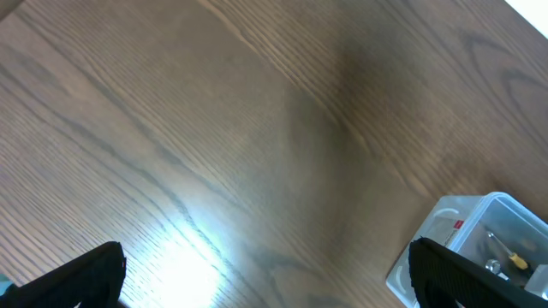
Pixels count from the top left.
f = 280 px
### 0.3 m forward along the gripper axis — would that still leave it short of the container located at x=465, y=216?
No.

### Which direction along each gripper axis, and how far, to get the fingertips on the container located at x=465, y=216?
0.228 m right; 0.140 m down; 0.195 m forward.

